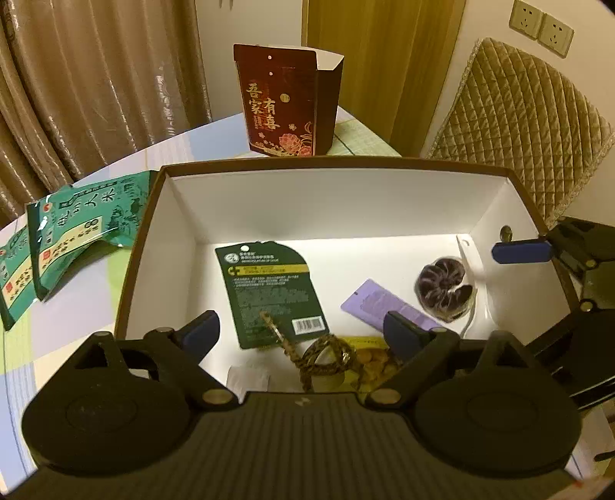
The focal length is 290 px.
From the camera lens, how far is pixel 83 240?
256 mm

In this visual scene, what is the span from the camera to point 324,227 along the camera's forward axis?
0.296 meters

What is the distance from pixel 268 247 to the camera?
0.292m

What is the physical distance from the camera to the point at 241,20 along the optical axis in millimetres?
552

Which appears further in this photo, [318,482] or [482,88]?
[482,88]

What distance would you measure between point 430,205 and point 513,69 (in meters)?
0.550

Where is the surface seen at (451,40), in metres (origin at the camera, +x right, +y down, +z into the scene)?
(0.412, -0.562, 0.560)

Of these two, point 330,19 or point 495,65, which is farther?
point 495,65

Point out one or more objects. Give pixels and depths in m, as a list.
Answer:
- tall maroon paper carton [285, 104]: 0.306 m
- bench [185, 142]: 0.416 m

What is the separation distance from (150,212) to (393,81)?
2.089 ft

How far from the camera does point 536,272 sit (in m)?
0.203

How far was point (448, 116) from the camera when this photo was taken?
666 millimetres

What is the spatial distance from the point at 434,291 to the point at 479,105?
60.8 cm

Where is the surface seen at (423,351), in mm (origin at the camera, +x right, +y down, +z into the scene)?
(38, 34, 81)

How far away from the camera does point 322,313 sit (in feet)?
0.874

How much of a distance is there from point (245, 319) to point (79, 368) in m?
0.167

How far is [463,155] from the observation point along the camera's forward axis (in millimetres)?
682

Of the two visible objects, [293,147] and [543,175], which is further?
[543,175]
